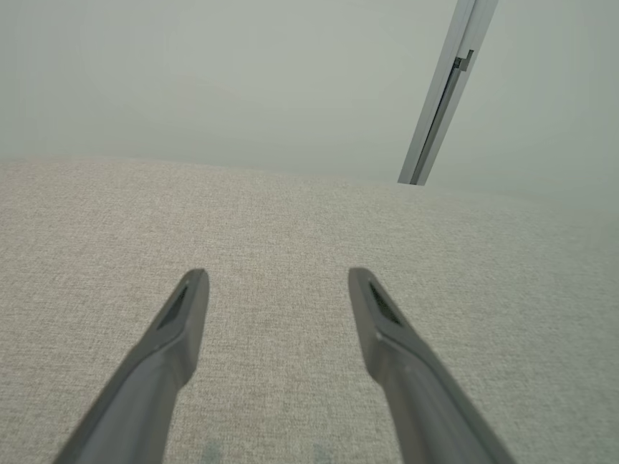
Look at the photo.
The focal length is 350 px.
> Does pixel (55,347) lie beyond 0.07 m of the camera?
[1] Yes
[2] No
[1]
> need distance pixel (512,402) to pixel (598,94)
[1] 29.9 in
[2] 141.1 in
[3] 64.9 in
[1]
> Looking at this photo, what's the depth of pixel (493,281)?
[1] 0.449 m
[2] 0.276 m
[2]
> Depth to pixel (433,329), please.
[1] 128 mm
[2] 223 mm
[2]
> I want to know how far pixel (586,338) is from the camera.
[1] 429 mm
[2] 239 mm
[2]
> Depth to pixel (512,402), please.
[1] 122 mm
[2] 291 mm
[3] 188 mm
[3]
